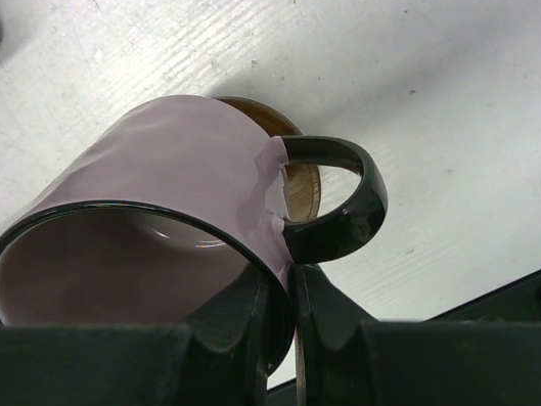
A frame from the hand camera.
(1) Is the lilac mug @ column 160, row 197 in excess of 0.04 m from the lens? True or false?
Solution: True
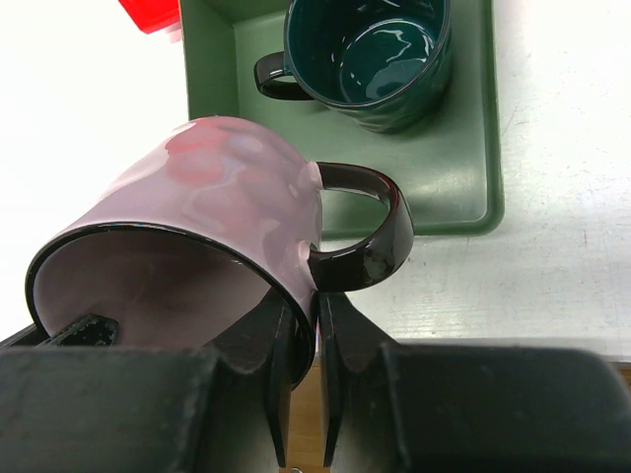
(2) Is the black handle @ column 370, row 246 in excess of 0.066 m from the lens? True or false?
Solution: True
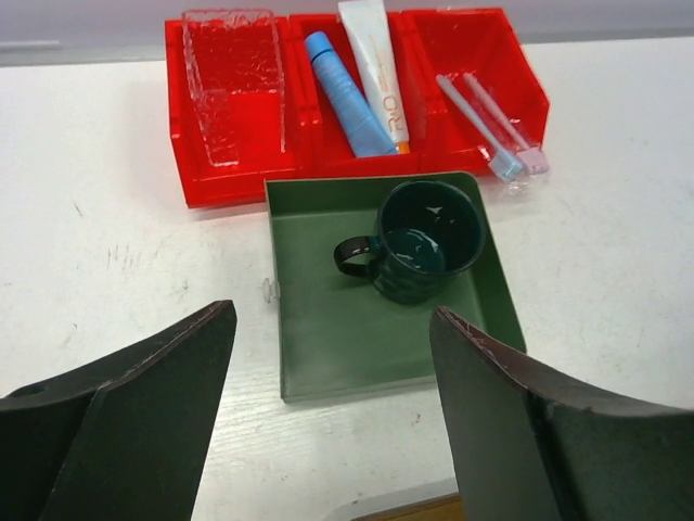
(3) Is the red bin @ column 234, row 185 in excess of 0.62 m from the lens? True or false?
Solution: False
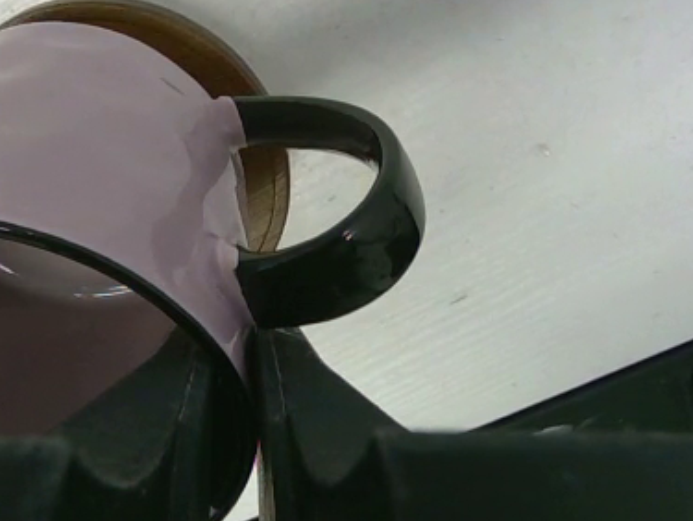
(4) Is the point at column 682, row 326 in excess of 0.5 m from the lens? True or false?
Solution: False
